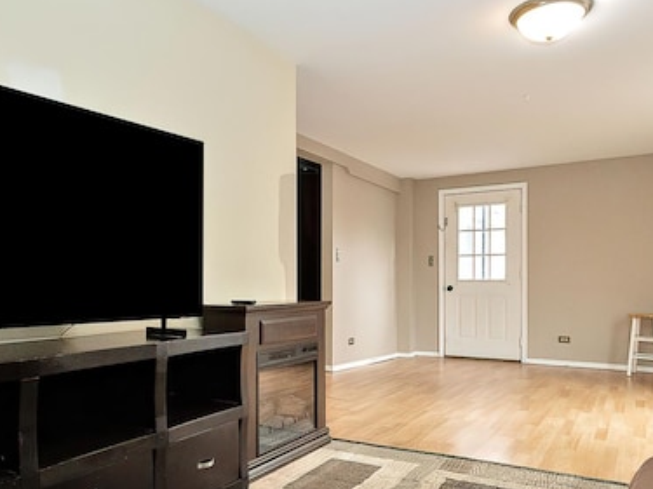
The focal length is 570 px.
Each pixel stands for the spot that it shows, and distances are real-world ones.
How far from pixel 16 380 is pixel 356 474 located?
175 cm

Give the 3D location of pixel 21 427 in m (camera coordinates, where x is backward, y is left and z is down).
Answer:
(-1.49, 0.83, 0.50)

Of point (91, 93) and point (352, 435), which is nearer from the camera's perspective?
point (91, 93)

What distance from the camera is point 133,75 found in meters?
2.53

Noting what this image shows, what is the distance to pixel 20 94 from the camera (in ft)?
5.70

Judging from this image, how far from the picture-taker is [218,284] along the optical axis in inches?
116

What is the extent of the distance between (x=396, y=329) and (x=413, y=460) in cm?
452

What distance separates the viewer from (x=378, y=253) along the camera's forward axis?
7.09 m

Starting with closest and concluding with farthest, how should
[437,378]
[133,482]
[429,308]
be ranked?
[133,482]
[437,378]
[429,308]

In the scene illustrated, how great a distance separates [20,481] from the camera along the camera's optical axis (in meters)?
1.47

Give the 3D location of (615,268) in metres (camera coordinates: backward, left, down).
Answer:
(-6.54, -3.18, 0.28)

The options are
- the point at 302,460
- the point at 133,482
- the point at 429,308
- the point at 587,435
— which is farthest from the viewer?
the point at 429,308

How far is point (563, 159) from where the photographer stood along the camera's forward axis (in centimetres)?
666

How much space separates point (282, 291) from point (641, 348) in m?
4.74

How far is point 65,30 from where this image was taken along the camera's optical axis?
2222 millimetres

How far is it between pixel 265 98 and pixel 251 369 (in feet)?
5.44

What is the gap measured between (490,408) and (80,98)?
350 cm

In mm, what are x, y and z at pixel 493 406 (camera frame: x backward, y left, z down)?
(-4364, -1260, 1234)

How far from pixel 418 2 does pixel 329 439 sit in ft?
7.89

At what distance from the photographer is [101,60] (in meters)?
2.37

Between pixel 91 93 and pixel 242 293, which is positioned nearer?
pixel 91 93

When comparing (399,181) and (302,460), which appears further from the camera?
(399,181)

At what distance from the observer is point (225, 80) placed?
10.2 ft
